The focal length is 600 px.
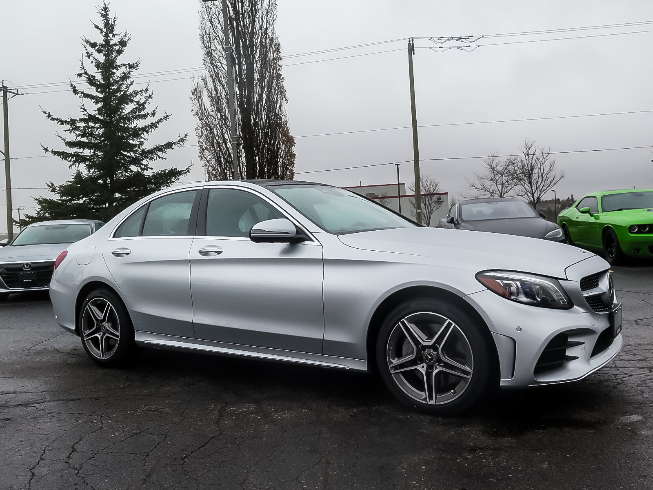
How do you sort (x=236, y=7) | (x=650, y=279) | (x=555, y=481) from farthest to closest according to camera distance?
(x=236, y=7), (x=650, y=279), (x=555, y=481)

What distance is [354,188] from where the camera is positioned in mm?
73625

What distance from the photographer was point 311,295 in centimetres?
385

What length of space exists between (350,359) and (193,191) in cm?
199

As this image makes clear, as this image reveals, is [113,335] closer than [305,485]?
No

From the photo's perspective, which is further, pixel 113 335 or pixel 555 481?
pixel 113 335

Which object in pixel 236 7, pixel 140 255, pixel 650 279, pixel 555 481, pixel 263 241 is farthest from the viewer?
pixel 236 7

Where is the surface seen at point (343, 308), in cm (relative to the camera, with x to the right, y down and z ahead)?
(10, 39, 374)

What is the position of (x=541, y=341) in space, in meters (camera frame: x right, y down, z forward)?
(1.14, 0.51, 3.20)

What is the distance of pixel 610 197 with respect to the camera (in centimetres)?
1228

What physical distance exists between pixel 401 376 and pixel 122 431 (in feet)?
5.51

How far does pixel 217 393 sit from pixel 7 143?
1177 inches

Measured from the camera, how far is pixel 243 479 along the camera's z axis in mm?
2826

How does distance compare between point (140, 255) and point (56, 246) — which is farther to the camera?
point (56, 246)

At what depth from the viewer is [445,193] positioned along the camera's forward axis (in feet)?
252

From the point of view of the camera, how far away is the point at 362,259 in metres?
3.72

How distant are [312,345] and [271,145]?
23.6m

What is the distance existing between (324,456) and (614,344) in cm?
192

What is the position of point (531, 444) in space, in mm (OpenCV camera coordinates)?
(1053, 1019, 3100)

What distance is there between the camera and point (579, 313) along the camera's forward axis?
131 inches

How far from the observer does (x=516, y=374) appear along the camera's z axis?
3.26 metres

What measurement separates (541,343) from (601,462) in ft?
2.09

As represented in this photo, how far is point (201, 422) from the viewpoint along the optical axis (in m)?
3.67
